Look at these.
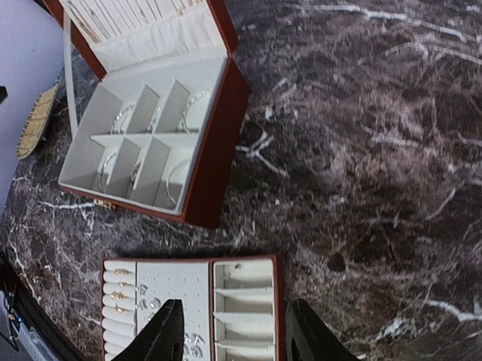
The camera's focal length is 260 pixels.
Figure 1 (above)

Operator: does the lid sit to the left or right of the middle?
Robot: Left
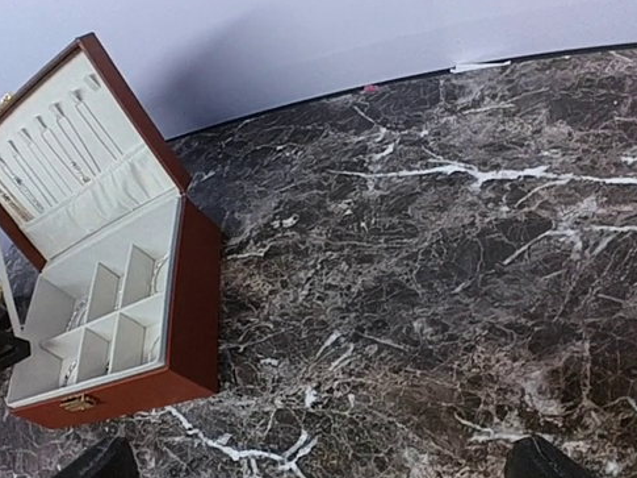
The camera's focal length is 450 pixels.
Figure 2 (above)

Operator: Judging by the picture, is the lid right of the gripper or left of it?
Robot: Left
